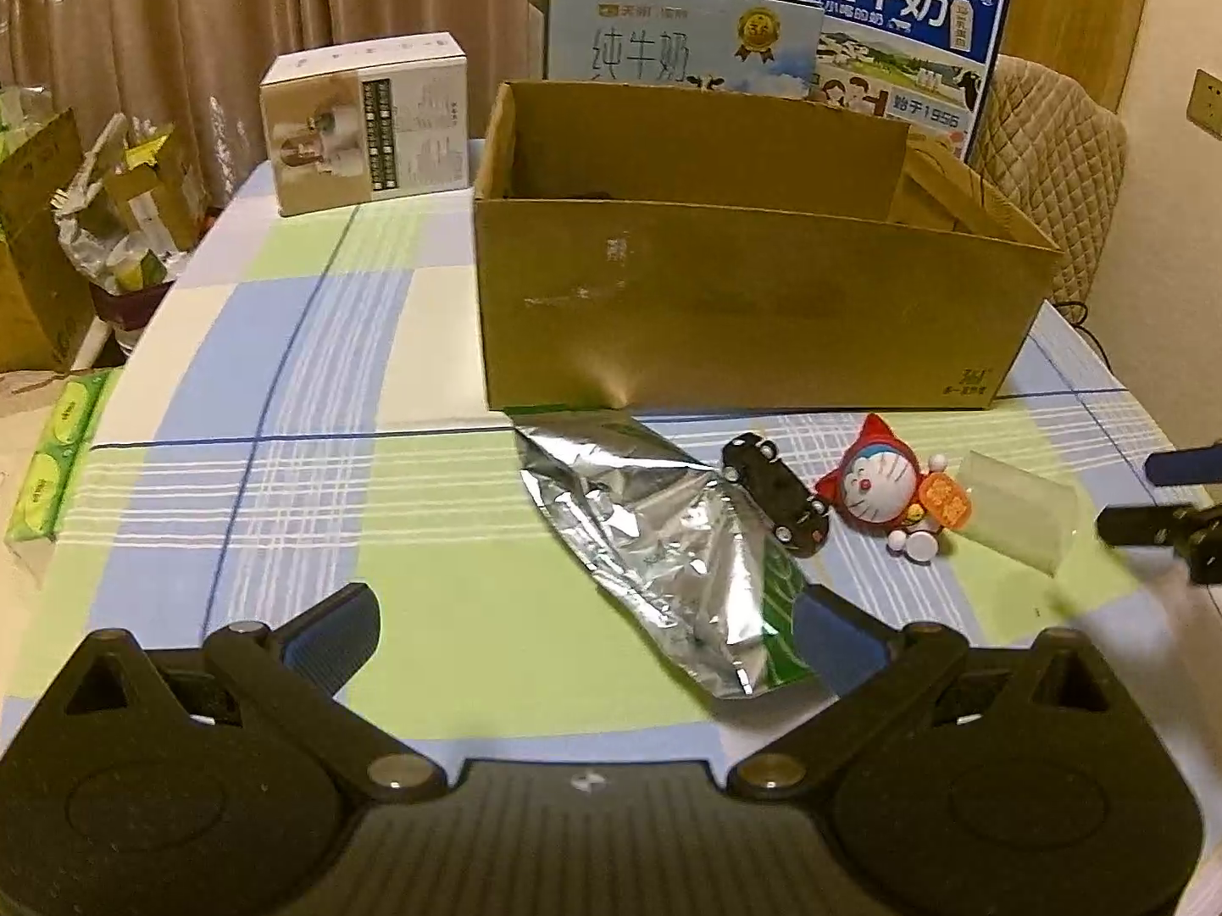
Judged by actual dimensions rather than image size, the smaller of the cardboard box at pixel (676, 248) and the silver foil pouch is the silver foil pouch.
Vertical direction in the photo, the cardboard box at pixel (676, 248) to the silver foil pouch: down.
